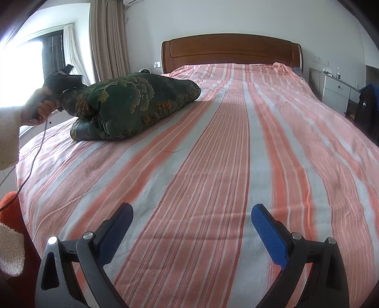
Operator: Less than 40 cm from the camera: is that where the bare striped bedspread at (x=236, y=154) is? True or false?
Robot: true
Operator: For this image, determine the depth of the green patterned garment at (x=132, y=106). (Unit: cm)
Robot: 25 cm
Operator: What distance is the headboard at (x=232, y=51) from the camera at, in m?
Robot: 1.26 m
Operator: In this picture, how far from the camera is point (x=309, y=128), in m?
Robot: 0.26 m
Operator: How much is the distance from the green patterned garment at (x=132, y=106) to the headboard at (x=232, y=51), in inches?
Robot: 65 in
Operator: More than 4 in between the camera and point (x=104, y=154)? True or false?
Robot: true
